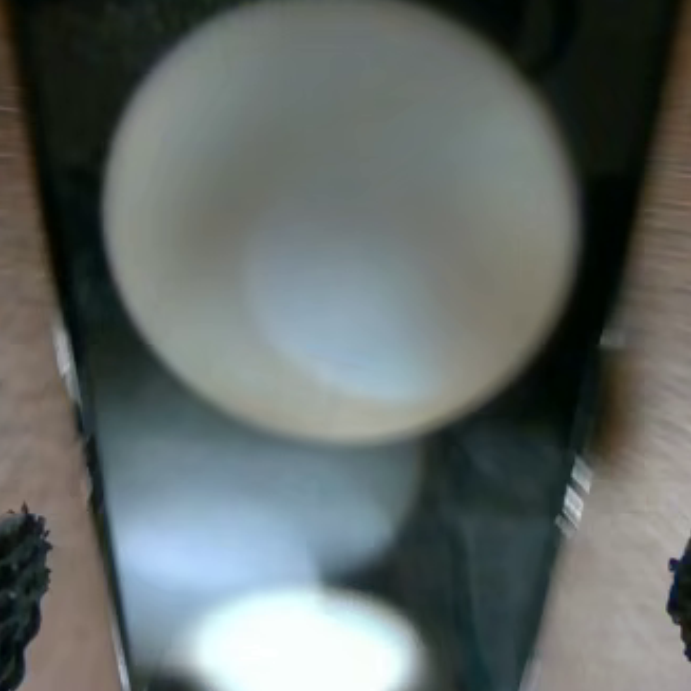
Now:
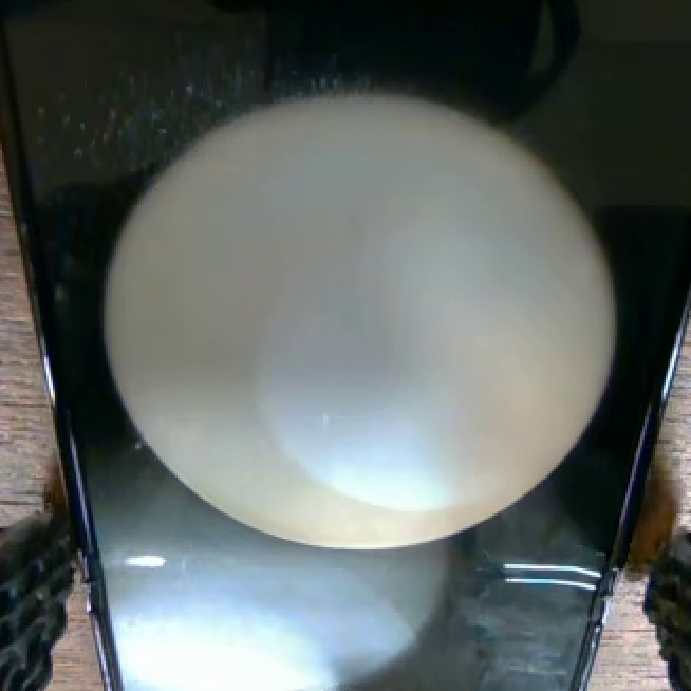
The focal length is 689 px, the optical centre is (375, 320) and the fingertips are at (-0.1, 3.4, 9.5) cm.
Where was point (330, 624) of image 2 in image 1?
[313, 515]
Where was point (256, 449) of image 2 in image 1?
[245, 339]
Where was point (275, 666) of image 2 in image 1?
[262, 557]
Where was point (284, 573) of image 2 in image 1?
[269, 465]
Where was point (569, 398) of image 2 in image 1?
[538, 306]
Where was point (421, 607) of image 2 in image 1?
[399, 499]
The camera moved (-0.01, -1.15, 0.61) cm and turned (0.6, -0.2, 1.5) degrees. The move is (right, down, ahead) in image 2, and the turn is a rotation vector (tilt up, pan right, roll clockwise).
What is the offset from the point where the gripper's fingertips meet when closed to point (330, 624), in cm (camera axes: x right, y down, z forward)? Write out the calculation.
In image 1: (313, 515)
Lens distortion: small
Without the rotation = (313, 515) rotated by (-0.6, 0.2, -1.5) degrees = (320, 524)
Disparity in y = 524 - 624 = -100 px
Pixels from centre = 524 - 320 = 204 px
Depth = (focal length · move down - pixels from centre · move ahead) / disparity = (689 · (-1.15) - 204 · 0.61) / (-100) = (-792.35 - 124.44) / (-100) = -916.79 / (-100) = 9.2 cm
Right of the camera = (x - centre x) · depth / focal length = (330 - 375) · 9.2 / 689 = -0.6 cm
Down from the camera = (y - centre y) · depth / focal length = (624 - 320) · 9.2 / 689 = 4.1 cm
From the fingertips = (right, down, depth) - fingertips = (-0.6, 4.1, 9.2) - (-0.1, 3.4, 9.5) = (-0.5, 0.7, -0.3) cm
Between the fingers? yes
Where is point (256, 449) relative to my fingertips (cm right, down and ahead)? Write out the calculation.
In image 1: (245, 339)
Lens distortion: small
Without the rotation = (245, 339) rotated by (-0.6, 0.2, -1.5) degrees = (248, 350)
Disparity in y = 350 - 449 = -99 px
Pixels from centre = 350 - 320 = 30 px
Depth = (focal length · move down - pixels from centre · move ahead) / disparity = (689 · (-1.15) - 30 · 0.61) / (-99) = (-792.35 - 18.3) / (-99) = -810.65 / (-99) = 8.2 cm
Right of the camera = (x - centre x) · depth / focal length = (256 - 375) · 8.2 / 689 = -1.4 cm
Down from the camera = (y - centre y) · depth / focal length = (449 - 320) · 8.2 / 689 = 1.5 cm
From the fingertips = (right, down, depth) - fingertips = (-1.4, 1.5, 8.2) - (-0.1, 3.4, 9.5) = (-1.3, -1.9, -1.3) cm
Between the fingers? no
